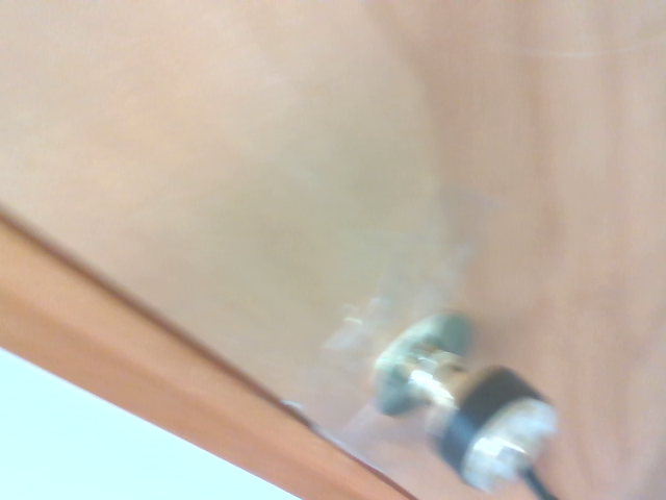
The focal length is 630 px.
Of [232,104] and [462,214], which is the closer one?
[232,104]

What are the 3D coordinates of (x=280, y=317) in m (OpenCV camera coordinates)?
(-0.028, 0.037, 0.323)

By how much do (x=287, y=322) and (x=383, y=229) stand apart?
0.227 feet

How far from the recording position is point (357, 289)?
13.35 inches

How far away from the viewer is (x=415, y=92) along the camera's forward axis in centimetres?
29.2

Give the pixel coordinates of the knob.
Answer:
(468, 400)

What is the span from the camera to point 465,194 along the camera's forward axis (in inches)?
13.44

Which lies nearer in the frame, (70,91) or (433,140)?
(70,91)

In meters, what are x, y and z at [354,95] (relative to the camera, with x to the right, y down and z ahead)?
(0.009, -0.065, 0.277)

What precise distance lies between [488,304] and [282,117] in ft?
0.669

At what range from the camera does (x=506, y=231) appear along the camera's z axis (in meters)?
0.374

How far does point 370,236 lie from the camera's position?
32.4cm

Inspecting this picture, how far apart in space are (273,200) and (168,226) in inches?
1.88

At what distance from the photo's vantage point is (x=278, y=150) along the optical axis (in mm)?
273

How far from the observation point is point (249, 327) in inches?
12.44

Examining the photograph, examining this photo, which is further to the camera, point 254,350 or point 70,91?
point 254,350

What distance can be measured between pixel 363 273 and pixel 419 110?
0.295 feet

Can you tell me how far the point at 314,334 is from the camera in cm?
34.2
